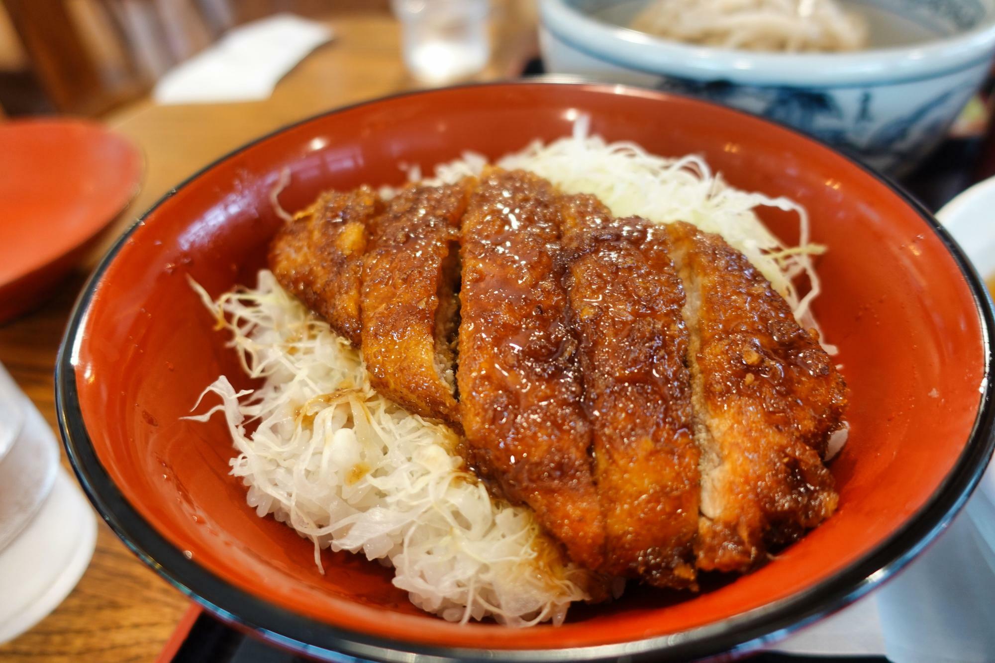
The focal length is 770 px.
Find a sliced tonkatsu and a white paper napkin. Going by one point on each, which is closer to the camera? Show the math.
Sliced tonkatsu: at (584, 363), depth ~ 14.9 cm
White paper napkin: at (244, 62), depth ~ 37.6 cm
Comparison: 14.9 < 37.6
Answer: sliced tonkatsu
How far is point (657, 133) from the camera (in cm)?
22.4
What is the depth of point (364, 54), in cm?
38.7
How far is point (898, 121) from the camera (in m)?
0.237
